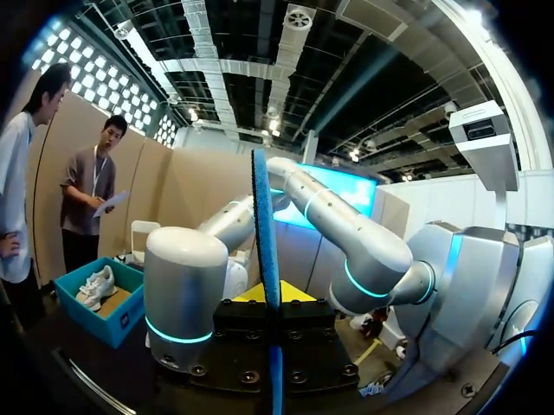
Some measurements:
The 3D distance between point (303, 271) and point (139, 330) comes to 7 feet.
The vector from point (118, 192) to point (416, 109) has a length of 24 feet.
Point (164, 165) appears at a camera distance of 8 feet.
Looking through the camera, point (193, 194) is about 8 feet away.
